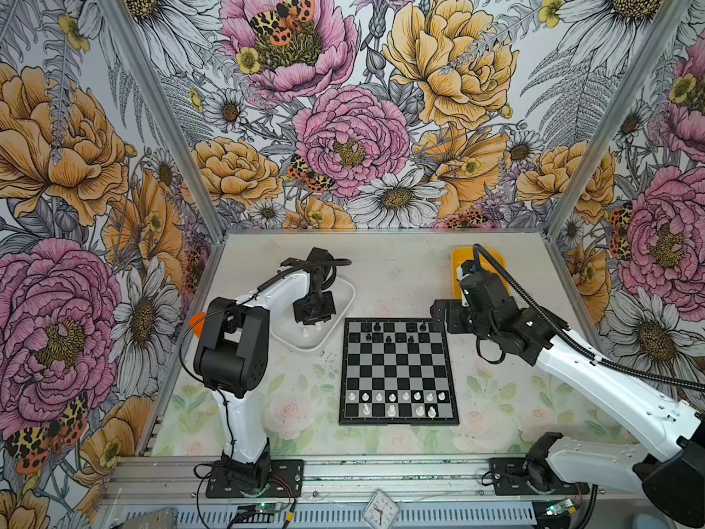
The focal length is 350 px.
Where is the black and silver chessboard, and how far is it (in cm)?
(404, 376), 89.3 cm
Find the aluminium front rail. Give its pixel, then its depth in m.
(441, 479), 0.766 m
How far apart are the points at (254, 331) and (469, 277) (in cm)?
37.1
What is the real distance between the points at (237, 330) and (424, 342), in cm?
53.8
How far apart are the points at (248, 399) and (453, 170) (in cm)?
87.9
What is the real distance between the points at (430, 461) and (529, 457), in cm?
21.4
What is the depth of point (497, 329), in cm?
57.1
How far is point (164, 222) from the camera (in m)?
0.962
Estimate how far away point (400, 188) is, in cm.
115.4
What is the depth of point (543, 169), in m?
1.104
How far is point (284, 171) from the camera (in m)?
1.106
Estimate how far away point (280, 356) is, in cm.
93.5
